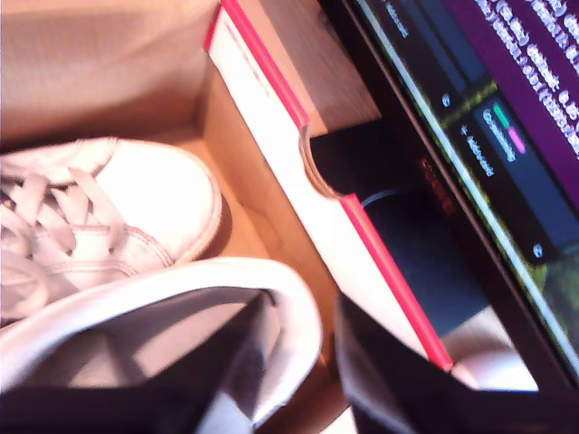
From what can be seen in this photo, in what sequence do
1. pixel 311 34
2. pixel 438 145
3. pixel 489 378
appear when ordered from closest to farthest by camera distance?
pixel 438 145 < pixel 489 378 < pixel 311 34

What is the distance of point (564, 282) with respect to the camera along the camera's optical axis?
0.178 meters

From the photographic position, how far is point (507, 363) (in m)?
0.290

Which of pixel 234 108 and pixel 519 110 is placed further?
pixel 234 108

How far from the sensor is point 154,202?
22.0 centimetres

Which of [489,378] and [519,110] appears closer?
[519,110]

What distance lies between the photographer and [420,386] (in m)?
0.078

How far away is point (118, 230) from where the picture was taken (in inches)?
7.89

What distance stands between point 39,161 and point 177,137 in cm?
10.5

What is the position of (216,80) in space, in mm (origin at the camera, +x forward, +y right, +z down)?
(244, -46, -81)

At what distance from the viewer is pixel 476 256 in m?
0.205

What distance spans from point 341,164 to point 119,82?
16.3 centimetres

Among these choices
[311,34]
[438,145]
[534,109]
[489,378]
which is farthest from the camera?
[311,34]

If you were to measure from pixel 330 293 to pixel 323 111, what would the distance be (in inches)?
7.46

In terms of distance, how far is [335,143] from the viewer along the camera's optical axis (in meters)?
0.323

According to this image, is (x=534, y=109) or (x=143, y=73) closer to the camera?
(x=534, y=109)

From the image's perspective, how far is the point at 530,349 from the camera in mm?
198

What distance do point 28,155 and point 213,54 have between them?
109 mm

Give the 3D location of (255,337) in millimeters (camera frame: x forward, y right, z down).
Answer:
(104, -10, 31)

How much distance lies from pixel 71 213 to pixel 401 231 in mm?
237

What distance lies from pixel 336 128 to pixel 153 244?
0.203 m

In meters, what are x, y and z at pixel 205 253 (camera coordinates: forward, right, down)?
(0.272, -0.059, 0.024)

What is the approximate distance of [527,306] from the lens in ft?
0.631
